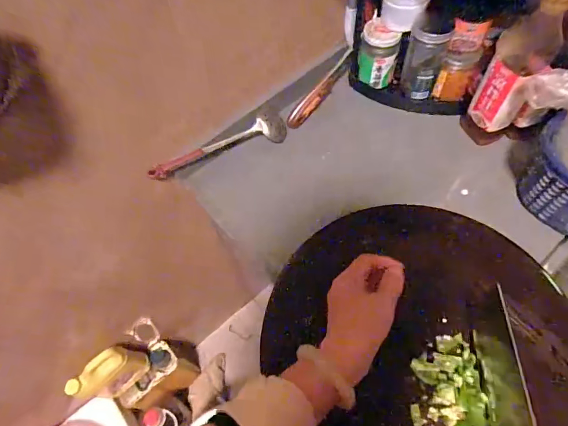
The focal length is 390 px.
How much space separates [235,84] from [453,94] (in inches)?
14.99

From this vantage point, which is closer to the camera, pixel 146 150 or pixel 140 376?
pixel 146 150

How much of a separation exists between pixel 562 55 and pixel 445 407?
467mm

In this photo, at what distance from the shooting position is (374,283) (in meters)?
0.420

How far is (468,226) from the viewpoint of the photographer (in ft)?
1.748

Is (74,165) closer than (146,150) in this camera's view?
Yes

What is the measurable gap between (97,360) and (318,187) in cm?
65.7

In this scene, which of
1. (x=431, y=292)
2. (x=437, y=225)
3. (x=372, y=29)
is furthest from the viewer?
(x=372, y=29)

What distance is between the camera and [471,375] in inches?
16.75

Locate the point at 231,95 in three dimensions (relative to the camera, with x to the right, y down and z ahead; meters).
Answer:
(-0.087, -0.192, 0.632)

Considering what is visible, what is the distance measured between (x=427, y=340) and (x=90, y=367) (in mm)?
782

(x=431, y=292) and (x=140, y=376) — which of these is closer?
(x=431, y=292)

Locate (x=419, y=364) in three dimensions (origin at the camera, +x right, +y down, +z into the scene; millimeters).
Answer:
(155, 173, 442)

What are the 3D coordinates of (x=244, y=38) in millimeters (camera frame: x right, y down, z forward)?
(-63, -277, 613)

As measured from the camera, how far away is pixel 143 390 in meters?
1.068

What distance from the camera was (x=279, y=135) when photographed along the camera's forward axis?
661 mm

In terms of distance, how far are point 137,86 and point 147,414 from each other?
0.926 meters

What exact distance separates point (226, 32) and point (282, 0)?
0.355 feet

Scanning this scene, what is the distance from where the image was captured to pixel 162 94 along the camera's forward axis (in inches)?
21.36

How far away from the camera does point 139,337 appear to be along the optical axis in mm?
1022

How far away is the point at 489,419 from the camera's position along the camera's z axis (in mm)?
405

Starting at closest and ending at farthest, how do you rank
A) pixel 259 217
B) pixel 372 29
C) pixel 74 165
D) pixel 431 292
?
pixel 74 165, pixel 431 292, pixel 372 29, pixel 259 217

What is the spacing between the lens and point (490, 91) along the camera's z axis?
0.564 meters
